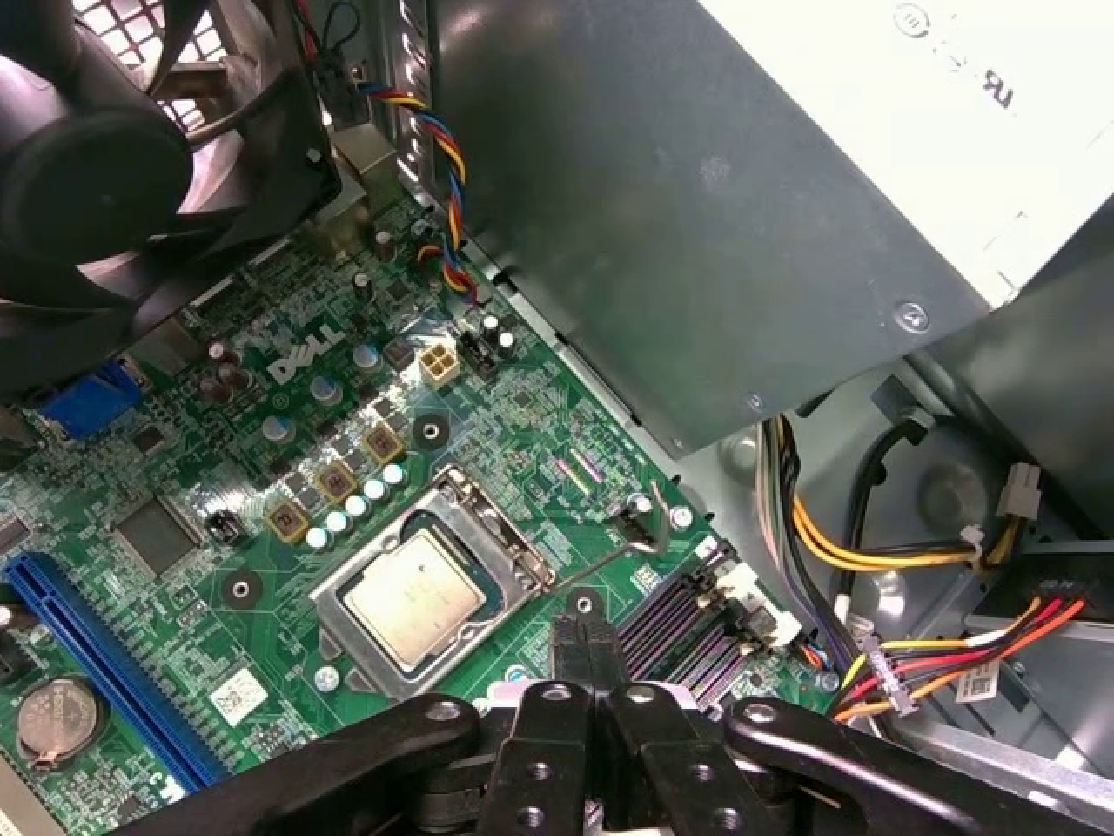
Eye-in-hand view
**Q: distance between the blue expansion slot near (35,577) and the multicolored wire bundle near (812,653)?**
approx. 233 mm

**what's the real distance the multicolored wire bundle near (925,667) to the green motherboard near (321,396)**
approx. 196 mm

